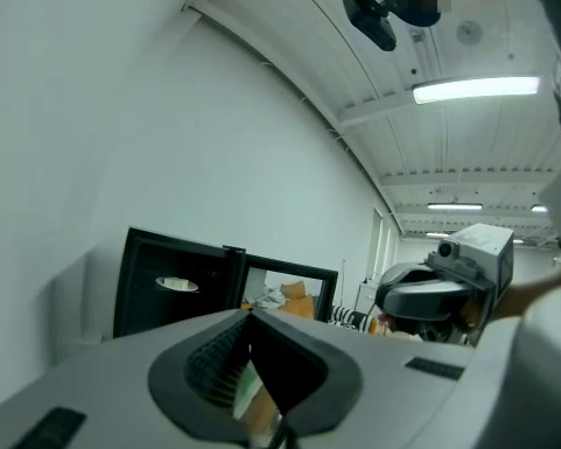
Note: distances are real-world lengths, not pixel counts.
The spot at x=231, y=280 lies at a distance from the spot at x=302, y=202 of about 128 cm.
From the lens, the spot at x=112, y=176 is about 62 cm away.
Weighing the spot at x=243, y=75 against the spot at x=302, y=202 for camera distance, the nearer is the spot at x=243, y=75.
